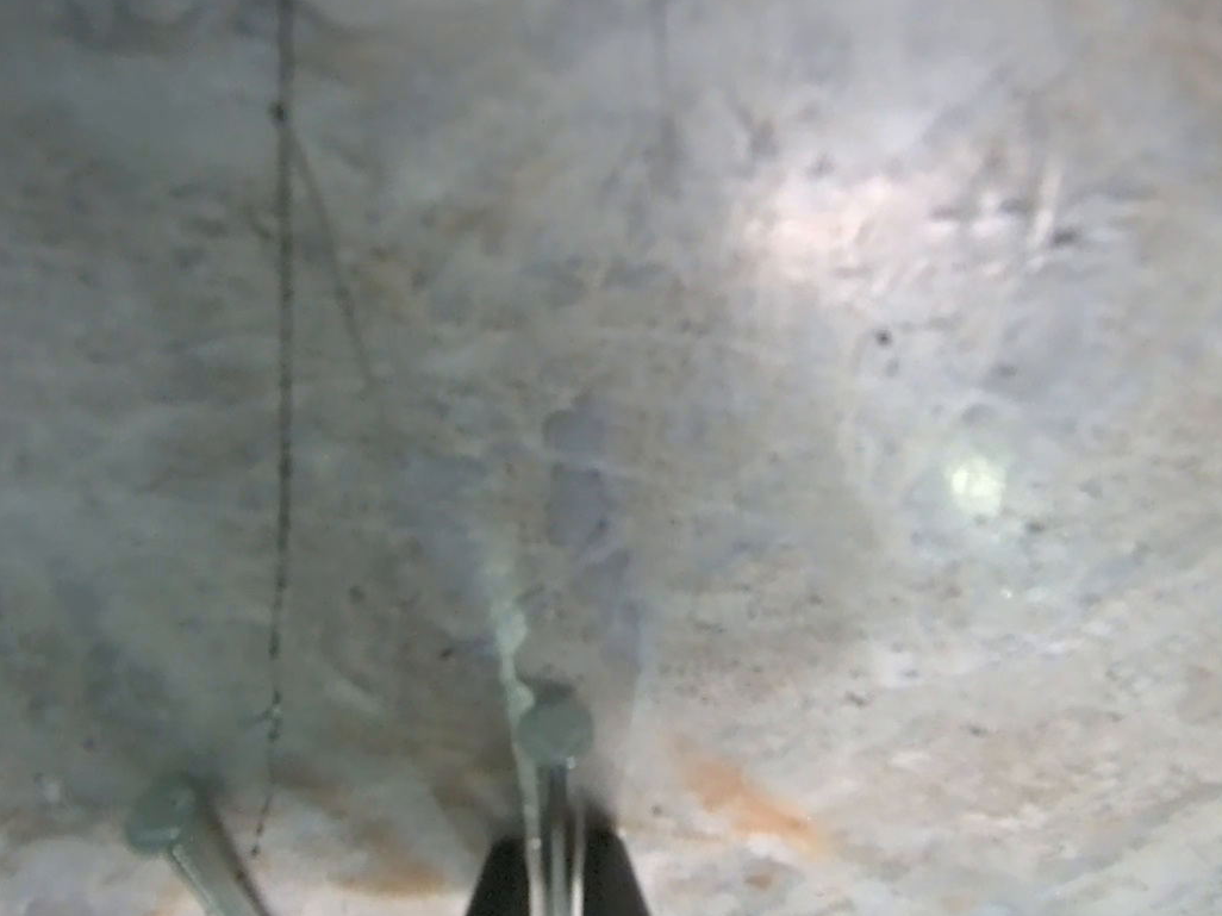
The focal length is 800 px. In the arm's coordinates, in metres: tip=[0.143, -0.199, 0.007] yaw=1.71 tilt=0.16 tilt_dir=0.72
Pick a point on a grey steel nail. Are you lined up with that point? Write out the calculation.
Grey steel nail: at (548, 745)
Going straight down, the gripper lands at: (555, 864)
Error right in the picture ≈ -0.001 m
Error up in the picture ≈ 0.024 m
Picture right, in the arm's axes = (cos(yaw), sin(yaw)) = (cos(1.71), sin(1.71)) = (-0.139, 0.990)
Picture up, in the arm's axes = (-sin(yaw), cos(yaw)) = (-0.990, -0.139)
Move = error right × picture right + error up × picture up = -0.001 × (-0.139, 0.990) + 0.024 × (-0.990, -0.139) = (-0.024, -0.004) m
Target = tip + move = (0.143, -0.199) + (-0.024, -0.004) = (0.119, -0.203) m
Distance to move = √((-0.024)² + (-0.004)²) = 0.024 m
Lined up (within 0.02 m)? 0.024 ≥ 0.02, so no
